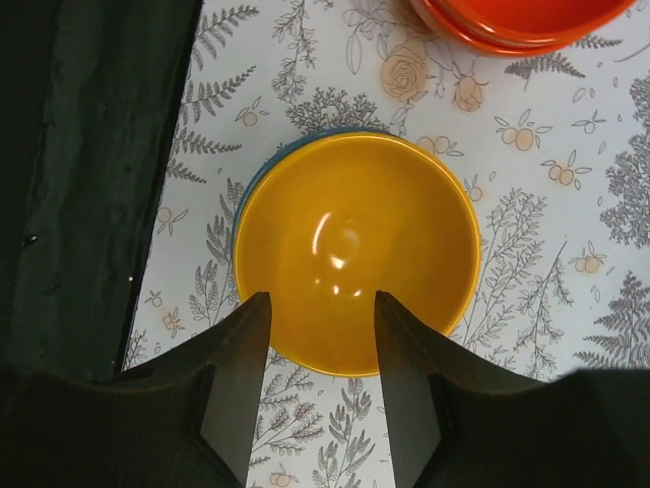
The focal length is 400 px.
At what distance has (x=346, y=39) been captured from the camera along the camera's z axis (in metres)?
0.219

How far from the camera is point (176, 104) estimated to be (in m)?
0.219

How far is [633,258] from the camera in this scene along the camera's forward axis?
0.258 metres

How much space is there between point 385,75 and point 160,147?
5.22 inches

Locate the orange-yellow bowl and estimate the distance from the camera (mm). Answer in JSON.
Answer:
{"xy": [355, 239], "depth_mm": 218}

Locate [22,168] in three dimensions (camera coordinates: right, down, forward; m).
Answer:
(-0.166, -0.044, 0.217)

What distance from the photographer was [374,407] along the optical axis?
0.860 feet

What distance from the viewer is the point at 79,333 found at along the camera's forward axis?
0.238 m

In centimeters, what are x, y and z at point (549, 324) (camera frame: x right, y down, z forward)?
(14.9, 5.0, 26.2)

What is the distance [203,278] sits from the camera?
0.778 ft

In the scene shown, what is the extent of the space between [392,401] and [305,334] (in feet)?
0.303

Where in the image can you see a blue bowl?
(249, 188)

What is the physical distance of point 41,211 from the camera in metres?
0.222

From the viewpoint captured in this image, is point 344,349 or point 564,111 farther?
point 564,111

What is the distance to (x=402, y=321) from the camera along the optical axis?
0.109m

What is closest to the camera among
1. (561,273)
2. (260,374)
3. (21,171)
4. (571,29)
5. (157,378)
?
(157,378)

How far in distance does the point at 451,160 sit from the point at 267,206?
0.392ft

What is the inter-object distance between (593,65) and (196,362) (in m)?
0.273

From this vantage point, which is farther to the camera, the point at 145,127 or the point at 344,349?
the point at 145,127
